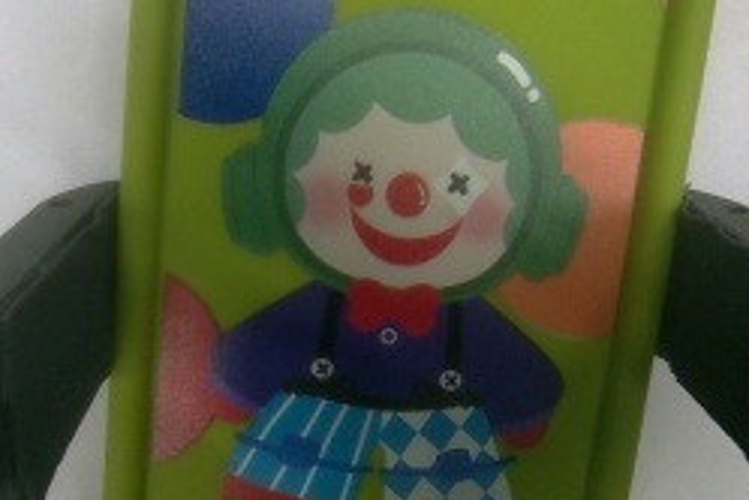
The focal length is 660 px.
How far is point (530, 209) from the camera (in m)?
0.080
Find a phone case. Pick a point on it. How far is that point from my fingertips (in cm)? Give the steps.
Where the fingertips would meet: pixel (375, 206), depth ≈ 11.2 cm
Phone case: pixel (425, 1), depth ≈ 7.7 cm
Forward = object depth − fingertip depth = 7.7 − 11.2 = -3.5 cm
Right of the fingertips ≈ 0.3 cm
Down from the fingertips ≈ -2.6 cm
Straight-line distance = √(forward² + right² + down²) = √((-3.5)² + 0.3² + (-2.6)²) = 4.4 cm
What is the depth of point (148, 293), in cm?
8.3
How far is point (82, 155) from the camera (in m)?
0.102
